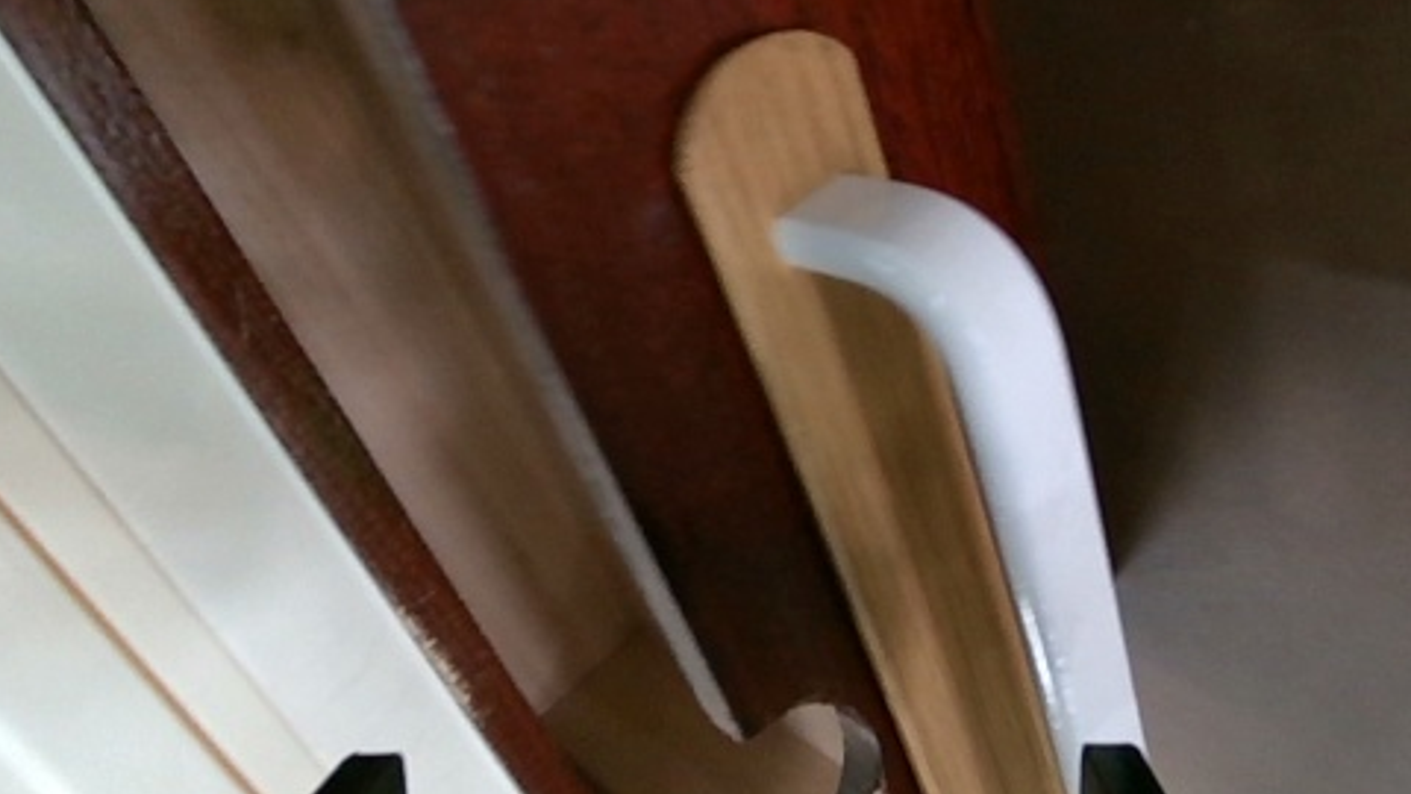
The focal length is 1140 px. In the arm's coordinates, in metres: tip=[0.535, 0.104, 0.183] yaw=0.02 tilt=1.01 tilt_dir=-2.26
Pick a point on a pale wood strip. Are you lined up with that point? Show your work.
Pale wood strip: at (856, 477)
Going straight down, the gripper lands at: (759, 689)
Offset right in the image ≈ -0.003 m
Offset up in the image ≈ 0.026 m
Image right, in the arm's axes = (cos(yaw), sin(yaw)) = (cos(0.02), sin(0.02)) = (1.000, 0.020)
Image up, in the arm's axes = (-sin(yaw), cos(yaw)) = (-0.020, 1.000)
Move = offset right × image right + offset up × image up = -0.003 × (1.000, 0.020) + 0.026 × (-0.020, 1.000) = (-0.004, 0.026) m
Goal = tip + move = (0.535, 0.104) + (-0.004, 0.026) = (0.531, 0.130) m
Distance to move = √((-0.004)² + 0.026²) = 0.026 m
Lined up (within 0.02 m)? 0.026 ≥ 0.02, so no
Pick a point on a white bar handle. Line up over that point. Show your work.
White bar handle: at (1003, 419)
Going straight down, the gripper lands at: (759, 689)
Offset right in the image ≈ 0.014 m
Offset up in the image ≈ 0.050 m
Image right, in the arm's axes = (cos(yaw), sin(yaw)) = (cos(0.02), sin(0.02)) = (1.000, 0.020)
Image up, in the arm's axes = (-sin(yaw), cos(yaw)) = (-0.020, 1.000)
Move = offset right × image right + offset up × image up = 0.014 × (1.000, 0.020) + 0.050 × (-0.020, 1.000) = (0.013, 0.050) m
Goal = tip + move = (0.535, 0.104) + (0.013, 0.050) = (0.548, 0.154) m
Distance to move = √(0.013² + 0.050²) = 0.052 m
Lined up before the move (within 0.02 m)? 0.052 ≥ 0.02, so no
